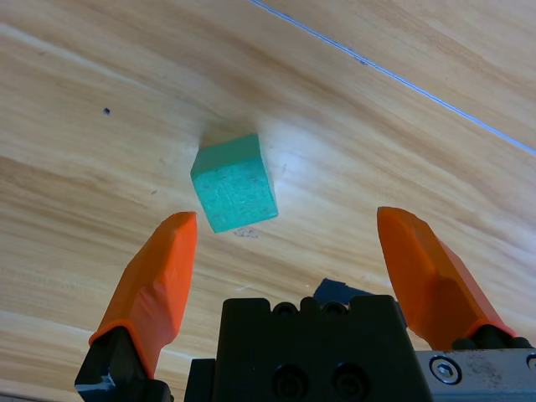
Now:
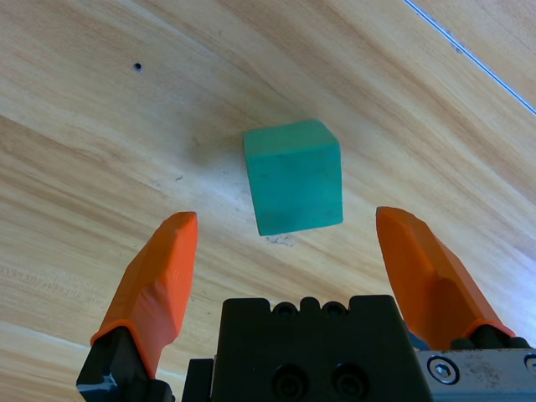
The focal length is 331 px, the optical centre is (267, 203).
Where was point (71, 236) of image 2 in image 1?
[78, 246]
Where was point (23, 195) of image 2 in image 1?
[37, 218]
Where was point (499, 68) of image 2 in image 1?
[403, 72]
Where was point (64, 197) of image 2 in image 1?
[68, 216]
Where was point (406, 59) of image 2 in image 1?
[321, 76]
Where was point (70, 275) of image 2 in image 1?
[83, 277]
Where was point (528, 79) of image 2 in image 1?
[431, 78]
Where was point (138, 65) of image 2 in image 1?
[107, 110]
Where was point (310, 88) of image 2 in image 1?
[245, 109]
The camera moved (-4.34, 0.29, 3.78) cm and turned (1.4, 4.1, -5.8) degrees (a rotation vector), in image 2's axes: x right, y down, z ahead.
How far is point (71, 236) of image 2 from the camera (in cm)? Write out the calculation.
In image 1: (78, 246)
Lens distortion: small
With the camera's turn undone = (78, 246) rotated by (-1.4, -4.1, 5.8) degrees = (41, 235)
Shift in x = 41 - 71 = -30 px
Pixels from centre = 41 - 267 = -226 px
Depth = (focal length × move right - pixels from centre × move ahead) / shift = (331 × (-4.34) - (-226) × 3.78) / (-30) = (-1436.54 - (-854.28)) / (-30) = -582.26 / (-30) = 19.4 cm
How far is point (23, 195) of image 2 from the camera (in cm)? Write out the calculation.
In image 1: (37, 218)
Lens distortion: small
With the camera's turn undone = (37, 218) rotated by (-1.4, -4.1, 5.8) degrees = (-1, 201)
Shift in x = -1 - 23 = -24 px
Pixels from centre = -1 - 267 = -268 px
Depth = (focal length × move right - pixels from centre × move ahead) / shift = (331 × (-4.34) - (-268) × 3.78) / (-24) = (-1436.54 - (-1013.04)) / (-24) = -423.5 / (-24) = 17.6 cm
